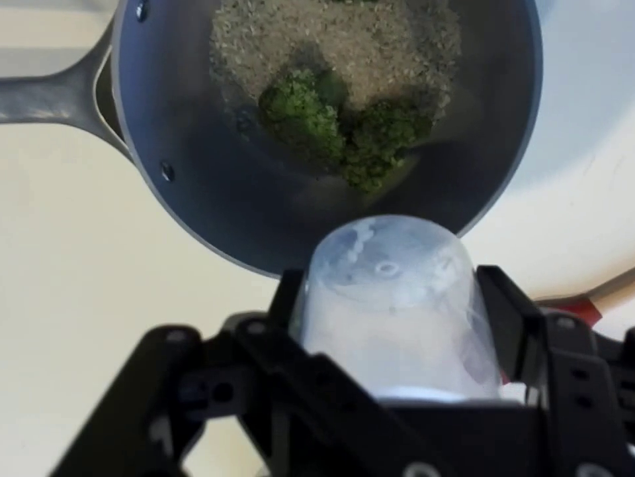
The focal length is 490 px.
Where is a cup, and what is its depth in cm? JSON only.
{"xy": [399, 318], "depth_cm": 13.1}
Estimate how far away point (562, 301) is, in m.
0.400
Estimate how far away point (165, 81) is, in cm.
27.8
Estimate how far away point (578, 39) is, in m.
0.310
